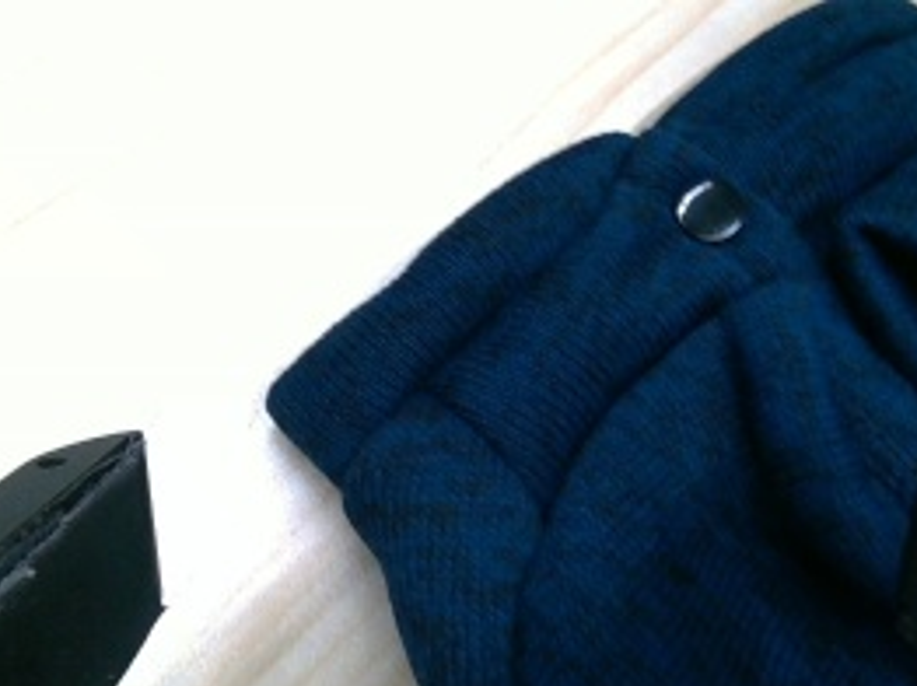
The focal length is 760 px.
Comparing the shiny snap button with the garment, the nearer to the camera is the garment.
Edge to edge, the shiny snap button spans 0.012 m.
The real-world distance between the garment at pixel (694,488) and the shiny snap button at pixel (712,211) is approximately 0.054 m.
